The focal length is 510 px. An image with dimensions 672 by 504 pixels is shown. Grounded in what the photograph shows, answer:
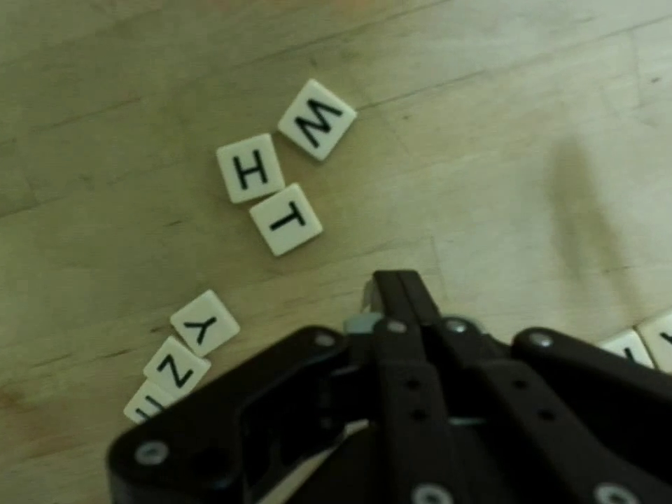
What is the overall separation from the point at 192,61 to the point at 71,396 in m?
0.134

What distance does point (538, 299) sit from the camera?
0.178 metres

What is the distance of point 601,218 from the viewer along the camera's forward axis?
0.171 m

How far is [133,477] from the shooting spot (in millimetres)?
78

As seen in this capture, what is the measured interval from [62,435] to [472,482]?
0.177m

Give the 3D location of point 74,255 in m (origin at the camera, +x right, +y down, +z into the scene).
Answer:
(-0.095, 0.001, 0.180)

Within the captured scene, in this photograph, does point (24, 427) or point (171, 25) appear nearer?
point (171, 25)

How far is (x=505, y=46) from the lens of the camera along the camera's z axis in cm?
16.0

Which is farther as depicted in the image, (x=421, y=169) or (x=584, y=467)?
(x=421, y=169)

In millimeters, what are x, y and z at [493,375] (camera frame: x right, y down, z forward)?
(30, 24, 102)

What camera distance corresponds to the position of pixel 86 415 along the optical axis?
194 mm

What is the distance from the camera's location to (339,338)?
0.121 m

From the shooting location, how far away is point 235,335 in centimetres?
18.4

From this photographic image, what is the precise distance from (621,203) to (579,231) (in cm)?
1.5

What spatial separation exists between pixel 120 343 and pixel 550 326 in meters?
0.153

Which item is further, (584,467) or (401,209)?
(401,209)

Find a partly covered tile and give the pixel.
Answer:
(145, 404)

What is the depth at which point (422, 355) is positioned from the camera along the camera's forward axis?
4.49 inches
